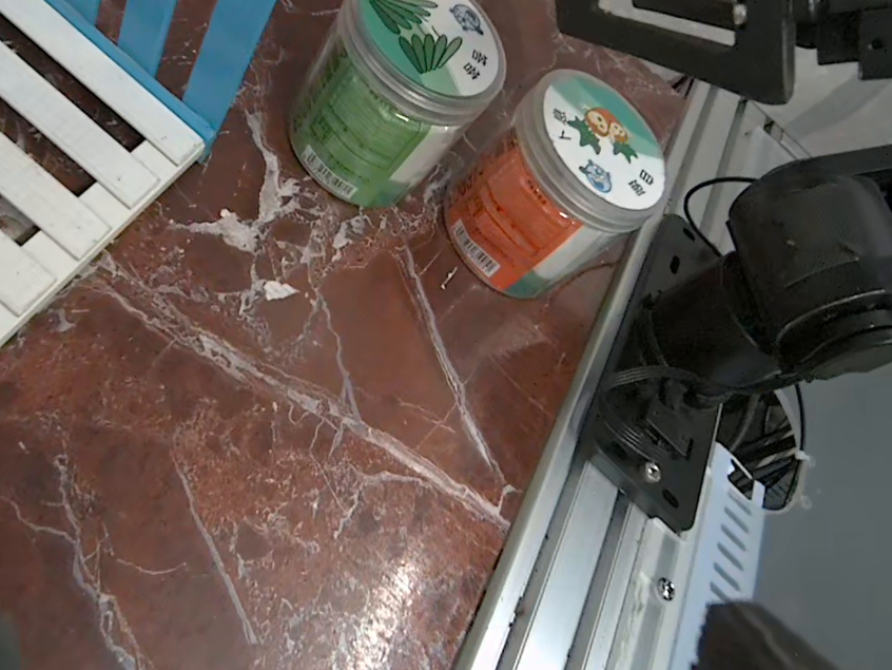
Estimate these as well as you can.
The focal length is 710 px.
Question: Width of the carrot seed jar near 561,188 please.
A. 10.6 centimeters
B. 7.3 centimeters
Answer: B

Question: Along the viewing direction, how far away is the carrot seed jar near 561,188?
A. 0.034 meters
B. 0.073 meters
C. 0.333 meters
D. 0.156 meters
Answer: C

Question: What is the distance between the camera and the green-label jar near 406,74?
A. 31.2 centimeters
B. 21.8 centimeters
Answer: A

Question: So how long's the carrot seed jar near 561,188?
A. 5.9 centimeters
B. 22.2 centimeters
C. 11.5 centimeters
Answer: C

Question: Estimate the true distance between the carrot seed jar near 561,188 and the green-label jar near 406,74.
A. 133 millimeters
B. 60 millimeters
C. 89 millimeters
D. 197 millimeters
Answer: C

